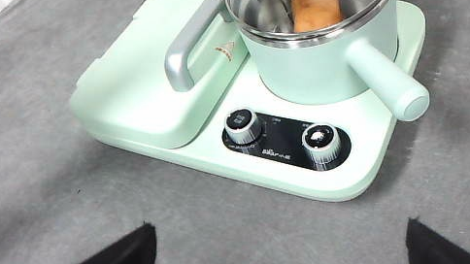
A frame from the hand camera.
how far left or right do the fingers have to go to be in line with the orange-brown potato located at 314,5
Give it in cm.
Right 3.1cm.
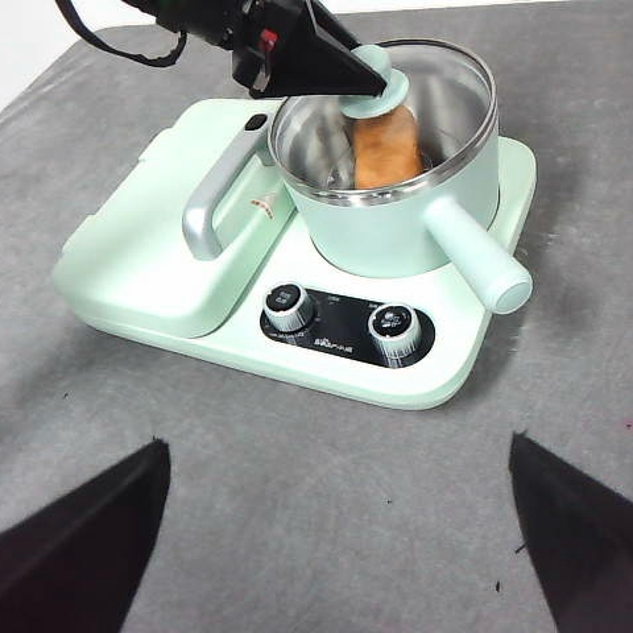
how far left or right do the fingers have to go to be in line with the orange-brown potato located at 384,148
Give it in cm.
Right 3.1cm.
